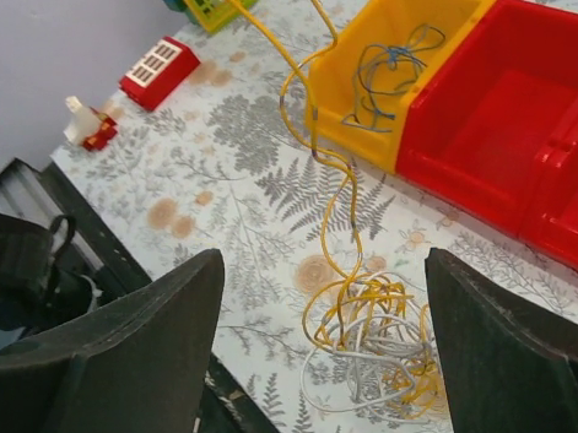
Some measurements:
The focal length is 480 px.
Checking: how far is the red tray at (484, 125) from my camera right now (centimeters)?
45.8 centimeters.
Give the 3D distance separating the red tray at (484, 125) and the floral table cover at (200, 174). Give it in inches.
12.5 inches.
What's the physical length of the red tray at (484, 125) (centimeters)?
18.2 centimeters.
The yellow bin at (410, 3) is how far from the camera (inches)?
19.7 inches.
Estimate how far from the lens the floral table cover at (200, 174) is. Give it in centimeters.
56.1 centimeters.
